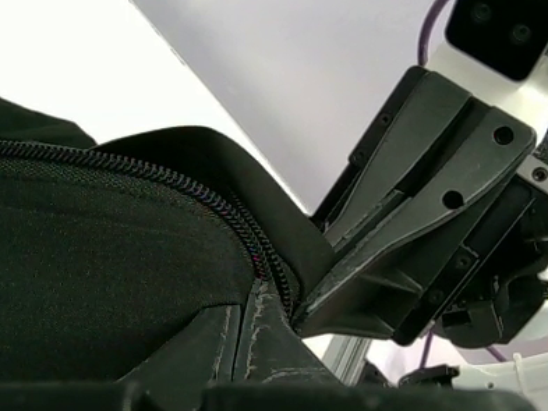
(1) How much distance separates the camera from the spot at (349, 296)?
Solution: 199 mm
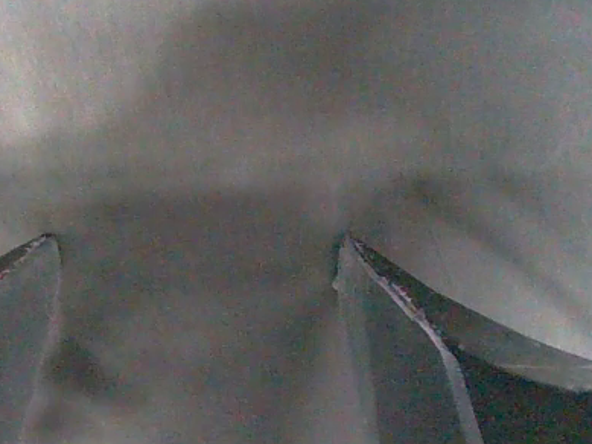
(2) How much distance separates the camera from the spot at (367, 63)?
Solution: 133 mm
